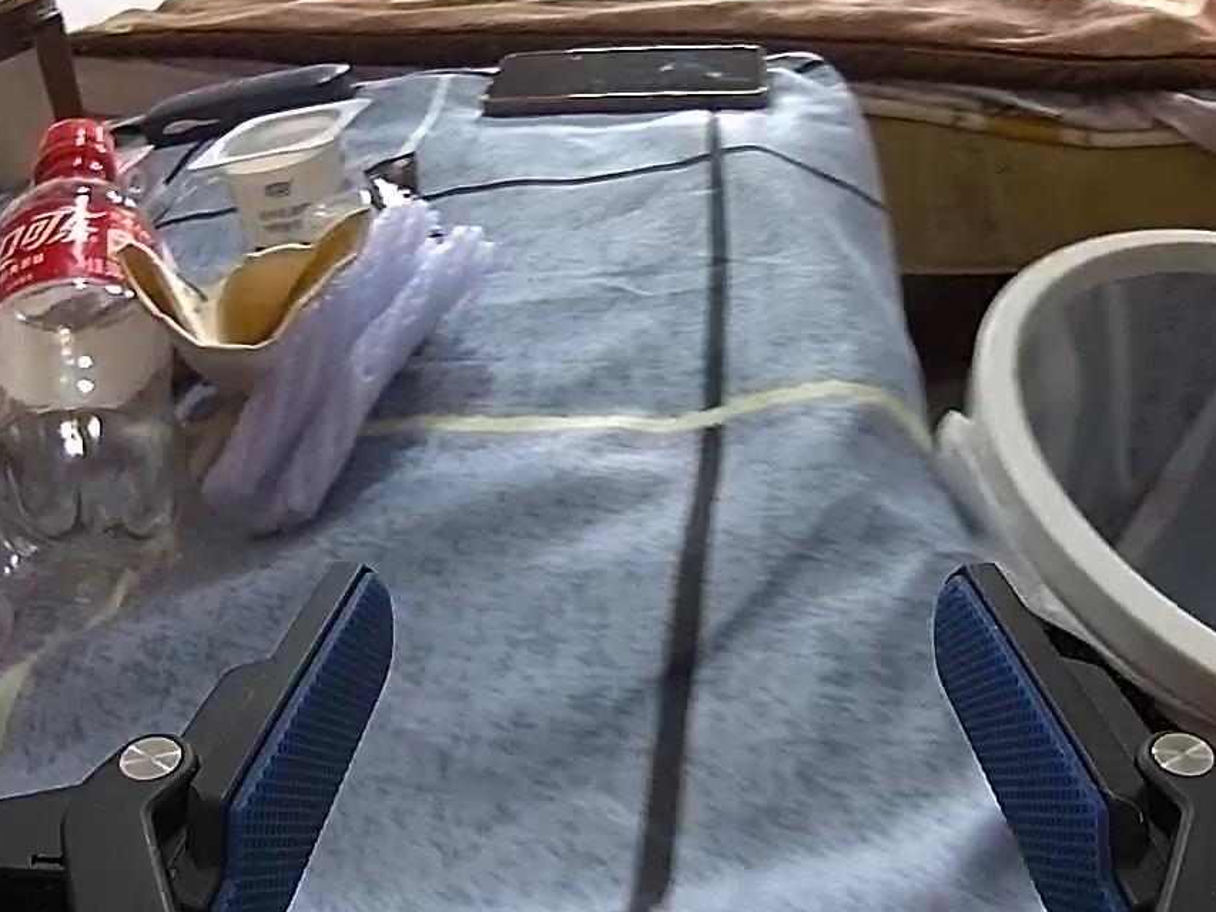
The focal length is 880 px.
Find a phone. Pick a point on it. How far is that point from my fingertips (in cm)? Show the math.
Where the fingertips would meet: pixel (660, 599), depth ≈ 12.9 cm
Phone: pixel (600, 76), depth ≈ 48.0 cm
Forward = object depth − fingertip depth = 48.0 − 12.9 = 35.1 cm
Right of the fingertips ≈ -3.1 cm
Down from the fingertips ≈ -19.5 cm
Straight-line distance = √(forward² + right² + down²) = √(35.1² + (-3.1)² + (-19.5)²) = 40.3 cm
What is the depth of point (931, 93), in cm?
77.1
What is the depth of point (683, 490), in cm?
22.0
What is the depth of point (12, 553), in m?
0.17
